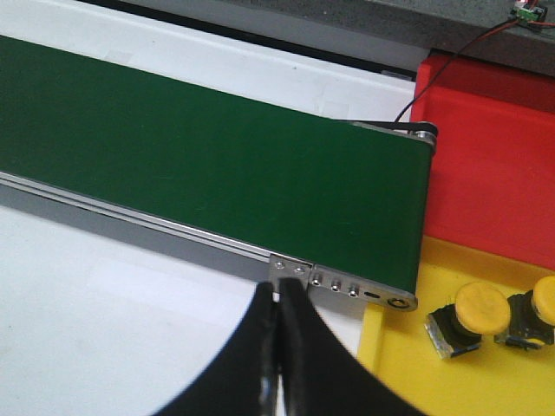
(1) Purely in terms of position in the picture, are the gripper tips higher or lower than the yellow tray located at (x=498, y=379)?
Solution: higher
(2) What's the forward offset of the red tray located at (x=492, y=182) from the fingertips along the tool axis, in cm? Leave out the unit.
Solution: 33.5
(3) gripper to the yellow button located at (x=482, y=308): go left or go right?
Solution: right
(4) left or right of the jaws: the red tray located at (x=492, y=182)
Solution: right
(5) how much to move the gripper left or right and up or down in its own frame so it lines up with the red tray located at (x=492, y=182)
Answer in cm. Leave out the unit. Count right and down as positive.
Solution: (22.4, 7.3)
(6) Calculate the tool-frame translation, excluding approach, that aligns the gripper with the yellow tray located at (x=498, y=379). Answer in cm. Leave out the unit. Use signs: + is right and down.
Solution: (17.6, 18.8)
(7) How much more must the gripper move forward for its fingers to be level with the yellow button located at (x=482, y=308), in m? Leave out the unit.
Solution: 0.160
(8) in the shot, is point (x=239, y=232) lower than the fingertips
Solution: no
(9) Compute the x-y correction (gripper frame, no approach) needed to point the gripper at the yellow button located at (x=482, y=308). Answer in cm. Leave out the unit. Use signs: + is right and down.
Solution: (14.2, 10.8)
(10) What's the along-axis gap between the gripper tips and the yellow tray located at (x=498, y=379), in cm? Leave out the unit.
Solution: 17.8
